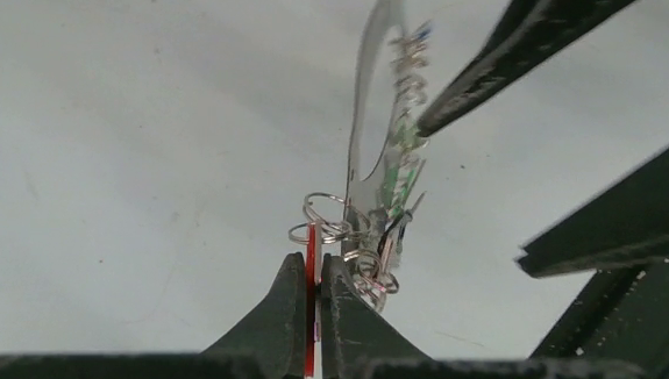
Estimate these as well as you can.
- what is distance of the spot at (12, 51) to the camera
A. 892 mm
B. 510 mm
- B. 510 mm
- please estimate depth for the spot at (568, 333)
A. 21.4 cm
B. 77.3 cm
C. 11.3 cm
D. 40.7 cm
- D. 40.7 cm
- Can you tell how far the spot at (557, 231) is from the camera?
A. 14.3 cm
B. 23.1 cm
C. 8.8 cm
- A. 14.3 cm
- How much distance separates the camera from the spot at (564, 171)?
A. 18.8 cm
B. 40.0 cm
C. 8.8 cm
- B. 40.0 cm
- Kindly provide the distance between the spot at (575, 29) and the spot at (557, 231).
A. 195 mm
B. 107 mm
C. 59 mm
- C. 59 mm
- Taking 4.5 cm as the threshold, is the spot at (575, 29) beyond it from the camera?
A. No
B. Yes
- B. Yes
